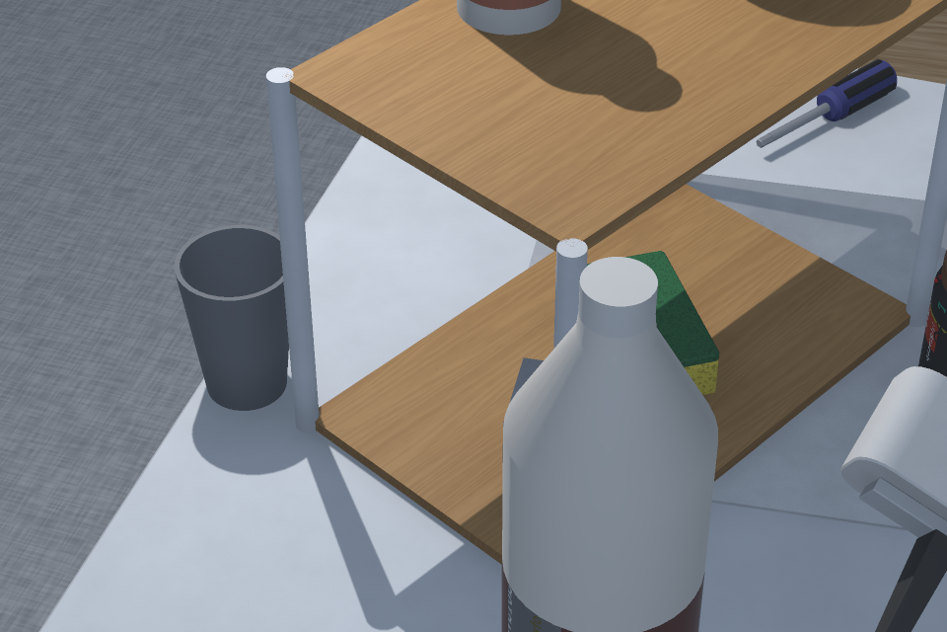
Operator: What's the depth to the cup located at [239, 325]?
Robot: ~112 centimeters
Operator: Check whether the cup located at [239, 325] measures more than 3.7 centimeters from side to side. Reply YES or NO.
Robot: YES
Operator: What would the cup located at [239, 325] measure tip to tip?
Robot: ~11 centimeters
Operator: Please report the distance between the lens and the bottle located at [608, 473].
Robot: ~79 centimeters
Operator: What's the range from the camera to the screwdriver located at [843, 98]?
Robot: ~138 centimeters
